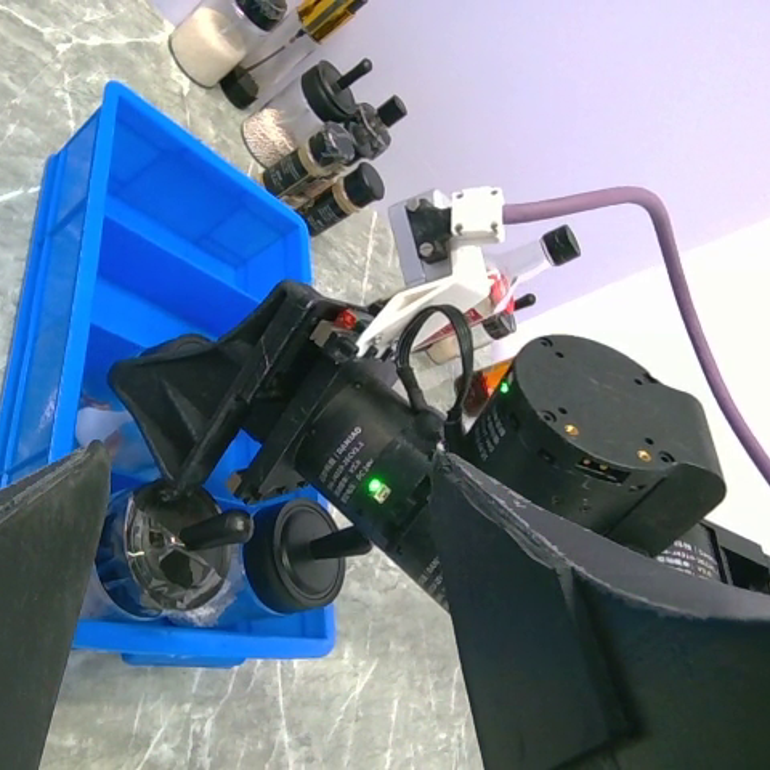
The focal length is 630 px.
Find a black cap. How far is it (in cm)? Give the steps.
Position in the image: (324, 87)
Edges: (336, 69), (336, 121)
Span in the image = 121 − 69 = 52 px
Real span ≈ 5.5 cm
Depth = focal length × real span ÷ span in the image = 630 × 5.5 ÷ 52 = 66.6 cm
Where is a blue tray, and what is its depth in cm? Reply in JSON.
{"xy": [164, 204], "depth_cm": 49.9}
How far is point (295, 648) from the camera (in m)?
0.361
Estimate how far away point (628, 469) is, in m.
0.177
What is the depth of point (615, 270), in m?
0.992
